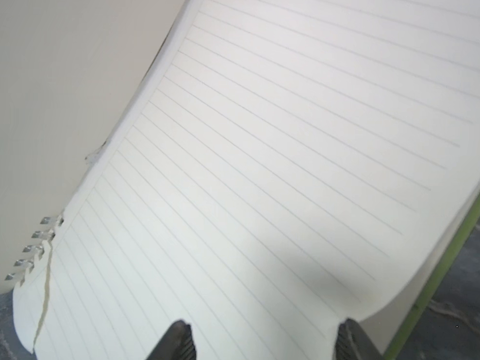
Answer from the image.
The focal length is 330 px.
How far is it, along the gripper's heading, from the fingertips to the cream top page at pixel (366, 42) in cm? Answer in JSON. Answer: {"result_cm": 7.9}
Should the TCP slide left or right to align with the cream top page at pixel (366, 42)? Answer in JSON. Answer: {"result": "right"}
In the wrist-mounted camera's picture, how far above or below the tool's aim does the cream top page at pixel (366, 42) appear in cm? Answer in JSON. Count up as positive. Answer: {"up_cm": 6.4}
